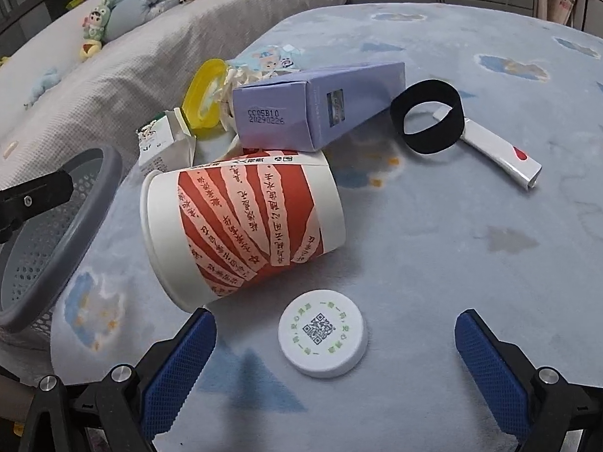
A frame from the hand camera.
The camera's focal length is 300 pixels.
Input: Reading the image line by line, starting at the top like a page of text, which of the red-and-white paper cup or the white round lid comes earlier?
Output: the red-and-white paper cup
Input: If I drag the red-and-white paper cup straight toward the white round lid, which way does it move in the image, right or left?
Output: right
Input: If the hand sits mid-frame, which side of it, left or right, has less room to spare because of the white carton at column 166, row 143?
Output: left
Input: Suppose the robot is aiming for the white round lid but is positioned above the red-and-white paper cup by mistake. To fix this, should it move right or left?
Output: right
